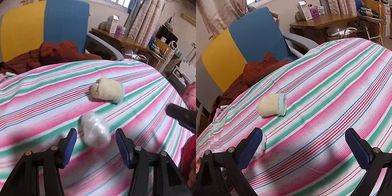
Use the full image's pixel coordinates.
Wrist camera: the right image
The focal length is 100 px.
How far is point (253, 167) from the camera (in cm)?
18.5
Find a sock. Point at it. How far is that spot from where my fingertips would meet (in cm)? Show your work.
Where the fingertips would meet: pixel (304, 126), depth ≈ 12.9 cm
Sock: pixel (272, 105), depth ≈ 24.4 cm
Forward = object depth - fingertip depth = 24.4 - 12.9 = 11.5 cm
Right of the fingertips ≈ -7.9 cm
Down from the fingertips ≈ -1.8 cm
Total distance = sqrt(forward^2 + right^2 + down^2) = sqrt(11.5^2 + (-7.9)^2 + (-1.8)^2) = 14.1 cm
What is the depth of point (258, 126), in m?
0.255
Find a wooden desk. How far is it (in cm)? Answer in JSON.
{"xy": [323, 20], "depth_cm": 66.1}
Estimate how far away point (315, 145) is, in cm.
18.9
